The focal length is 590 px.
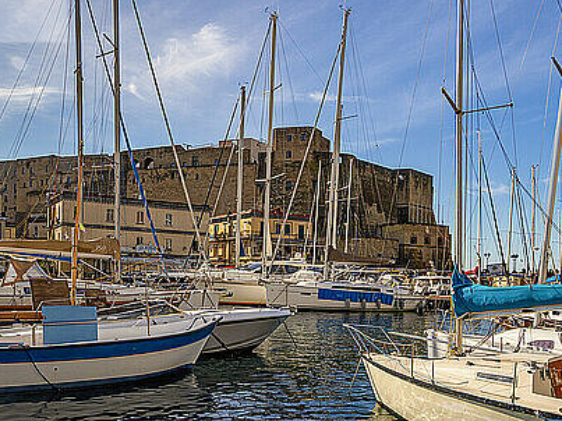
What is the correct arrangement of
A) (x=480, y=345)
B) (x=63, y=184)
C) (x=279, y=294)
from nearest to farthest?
(x=480, y=345) < (x=279, y=294) < (x=63, y=184)

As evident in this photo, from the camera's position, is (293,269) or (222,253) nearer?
(293,269)

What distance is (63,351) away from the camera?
11.9 m

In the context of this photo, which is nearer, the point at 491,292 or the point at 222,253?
the point at 491,292

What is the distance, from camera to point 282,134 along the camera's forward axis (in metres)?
70.2

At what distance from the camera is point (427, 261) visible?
74.6 m

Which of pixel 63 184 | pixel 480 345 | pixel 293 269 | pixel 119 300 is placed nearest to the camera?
pixel 480 345

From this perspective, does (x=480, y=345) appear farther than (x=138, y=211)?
No

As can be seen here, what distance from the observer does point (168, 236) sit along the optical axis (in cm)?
5794

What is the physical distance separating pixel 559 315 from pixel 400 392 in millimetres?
14462

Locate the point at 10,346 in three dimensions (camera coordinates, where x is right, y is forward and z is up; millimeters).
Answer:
(-5389, 11605, -2710)

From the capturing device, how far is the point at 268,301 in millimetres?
31163

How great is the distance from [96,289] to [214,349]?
7.05 metres

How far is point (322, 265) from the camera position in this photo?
37.5 meters

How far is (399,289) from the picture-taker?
37089 millimetres

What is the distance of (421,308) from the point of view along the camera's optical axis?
35.8 m

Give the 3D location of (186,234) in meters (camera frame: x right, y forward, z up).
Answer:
(-9.57, 59.08, -2.47)

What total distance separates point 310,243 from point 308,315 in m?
27.5

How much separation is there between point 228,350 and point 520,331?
7726 mm

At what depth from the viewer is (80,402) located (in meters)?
11.4

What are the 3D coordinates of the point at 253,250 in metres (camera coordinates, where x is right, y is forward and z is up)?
(-2.57, 54.06, -3.67)

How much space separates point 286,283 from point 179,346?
1939 cm

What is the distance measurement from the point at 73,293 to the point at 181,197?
57838 mm
